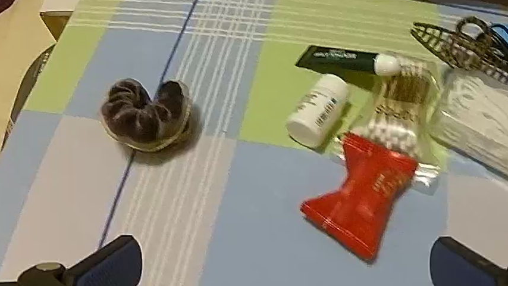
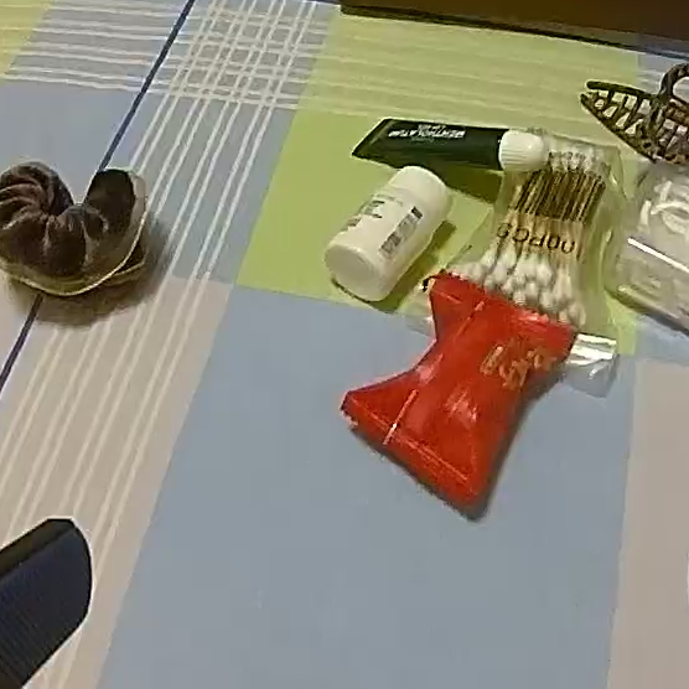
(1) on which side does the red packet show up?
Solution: Right
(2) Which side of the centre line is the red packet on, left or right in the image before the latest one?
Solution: Right
